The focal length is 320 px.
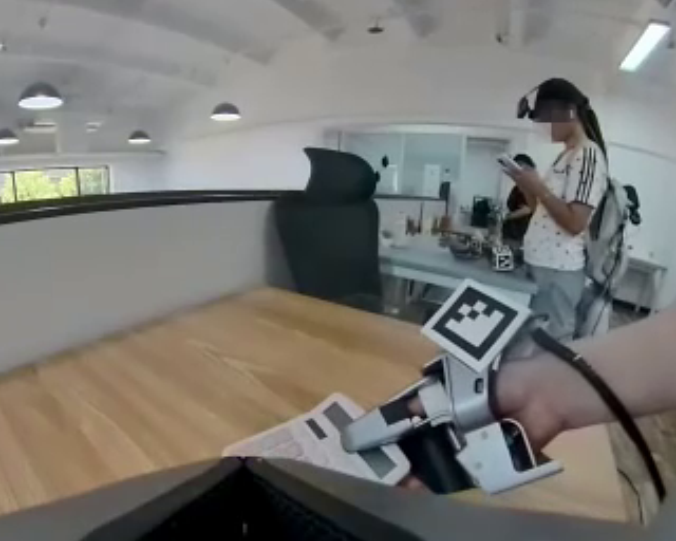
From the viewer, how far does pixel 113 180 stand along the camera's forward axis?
530.0 centimetres

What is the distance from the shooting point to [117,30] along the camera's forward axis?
343.9cm

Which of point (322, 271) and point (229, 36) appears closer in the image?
point (322, 271)

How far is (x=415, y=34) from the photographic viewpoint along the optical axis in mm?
4652

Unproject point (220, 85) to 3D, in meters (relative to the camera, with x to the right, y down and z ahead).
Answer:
(-2.188, -3.876, 5.866)

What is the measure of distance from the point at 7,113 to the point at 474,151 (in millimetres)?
8242

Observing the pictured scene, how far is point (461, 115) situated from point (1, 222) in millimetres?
5663

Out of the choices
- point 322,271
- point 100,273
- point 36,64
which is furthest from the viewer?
point 36,64

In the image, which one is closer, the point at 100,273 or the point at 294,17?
the point at 100,273

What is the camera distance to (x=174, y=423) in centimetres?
32.0

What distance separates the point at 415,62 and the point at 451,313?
582.2 centimetres

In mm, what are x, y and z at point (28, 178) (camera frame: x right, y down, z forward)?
(-5335, -1891, 3953)

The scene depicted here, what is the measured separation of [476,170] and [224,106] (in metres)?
4.33

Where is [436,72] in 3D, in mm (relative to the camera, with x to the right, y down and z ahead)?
(1649, -3079, 4820)

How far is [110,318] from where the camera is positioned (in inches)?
19.93

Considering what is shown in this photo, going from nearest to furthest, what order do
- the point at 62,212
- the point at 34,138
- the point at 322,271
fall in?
the point at 62,212 < the point at 322,271 < the point at 34,138

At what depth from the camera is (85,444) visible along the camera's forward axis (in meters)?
0.25

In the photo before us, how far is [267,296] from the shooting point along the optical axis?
2.650 feet

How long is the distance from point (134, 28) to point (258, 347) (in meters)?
5.54

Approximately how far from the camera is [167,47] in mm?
4358

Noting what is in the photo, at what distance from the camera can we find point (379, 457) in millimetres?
264

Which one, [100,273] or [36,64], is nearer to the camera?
[100,273]

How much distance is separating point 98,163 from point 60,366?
6.58 m
